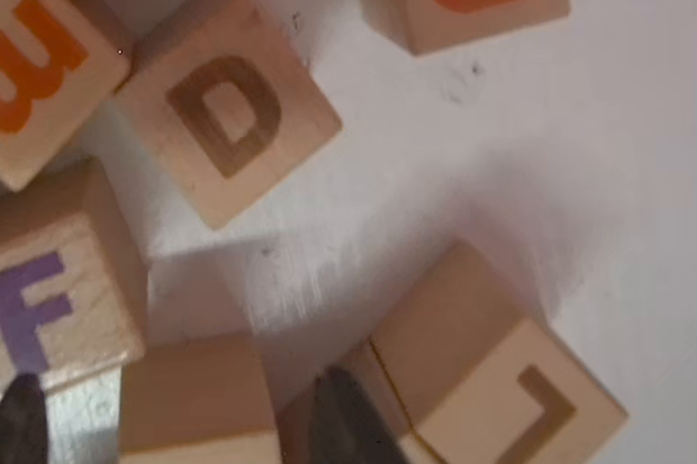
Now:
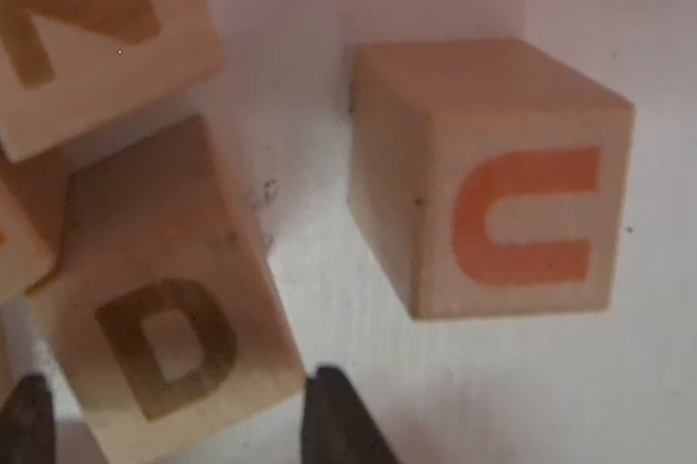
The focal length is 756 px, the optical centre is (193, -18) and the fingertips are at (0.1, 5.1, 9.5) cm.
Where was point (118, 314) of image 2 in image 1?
[183, 94]
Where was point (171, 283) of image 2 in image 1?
[217, 61]
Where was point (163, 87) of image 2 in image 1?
out of view
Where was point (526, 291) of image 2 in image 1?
[497, 11]
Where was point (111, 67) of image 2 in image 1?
out of view
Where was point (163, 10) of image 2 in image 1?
out of view
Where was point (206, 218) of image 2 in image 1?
[233, 7]
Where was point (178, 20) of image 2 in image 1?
out of view
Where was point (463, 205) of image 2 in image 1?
out of view
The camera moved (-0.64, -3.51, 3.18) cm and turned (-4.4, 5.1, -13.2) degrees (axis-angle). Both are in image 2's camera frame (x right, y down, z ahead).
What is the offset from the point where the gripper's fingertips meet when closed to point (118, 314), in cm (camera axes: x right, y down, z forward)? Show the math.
Match in image 1: (183, 94)
Lens distortion: small
With the camera's turn undone = (183, 94) rotated by (4.4, -5.1, 13.2) degrees = (98, 23)
Parallax in y = 23 - 314 = -291 px
Pixels from centre = 23 - (-18) = 41 px
Depth = (focal length * move down - pixels from centre * move ahead) / parallax = (756 * (-3.51) - 41 * 3.18) / (-291) = (-2653.56 - 130.38) / (-291) = -2783.94 / (-291) = 9.6 cm
Right of the camera ~ -0.9 cm
Down from the camera ~ 3.9 cm
Offset = (right, down, depth) - fingertips = (-0.9, 3.9, 9.6) - (0.1, 5.1, 9.5) = (-1.0, -1.2, 0.1) cm
Between the fingers? maybe
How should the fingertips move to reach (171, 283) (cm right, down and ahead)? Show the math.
Match in image 1: (217, 61)
Lens distortion: small
With the camera's turn undone = (217, 61) rotated by (4.4, -5.1, 13.2) degrees = (138, -1)
Parallax in y = -1 - 283 = -284 px
Pixels from centre = -1 - (-18) = 17 px
Depth = (focal length * move down - pixels from centre * move ahead) / parallax = (756 * (-3.51) - 17 * 3.18) / (-284) = (-2653.56 - 54.06) / (-284) = -2707.62 / (-284) = 9.5 cm
Right of the camera ~ -0.3 cm
Down from the camera ~ 3.5 cm
Offset = (right, down, depth) - fingertips = (-0.3, 3.5, 9.5) - (0.1, 5.1, 9.5) = (-0.4, -1.6, 0.0) cm
Between the fingers? maybe
